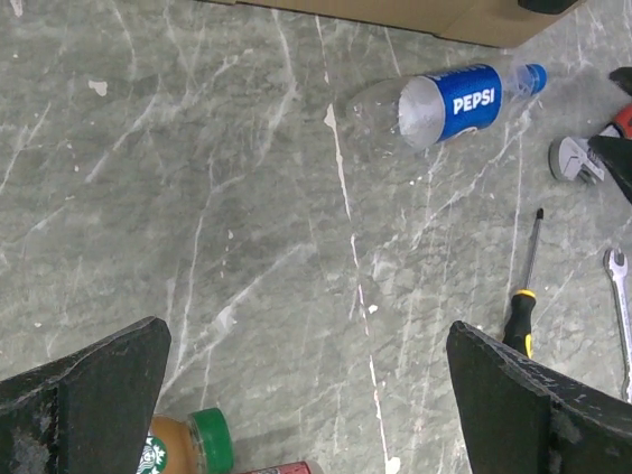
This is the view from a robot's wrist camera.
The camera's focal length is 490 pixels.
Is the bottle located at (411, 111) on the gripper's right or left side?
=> Right.
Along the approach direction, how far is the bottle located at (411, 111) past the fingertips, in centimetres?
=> 28.4 centimetres.
